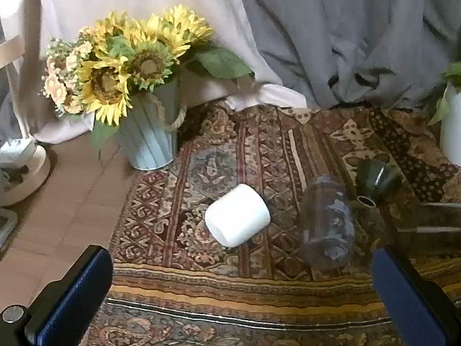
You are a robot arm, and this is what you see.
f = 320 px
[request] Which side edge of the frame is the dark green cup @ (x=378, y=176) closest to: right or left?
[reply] Right.
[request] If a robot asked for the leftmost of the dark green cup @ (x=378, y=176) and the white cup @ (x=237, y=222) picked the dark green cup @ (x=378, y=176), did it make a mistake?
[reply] Yes.
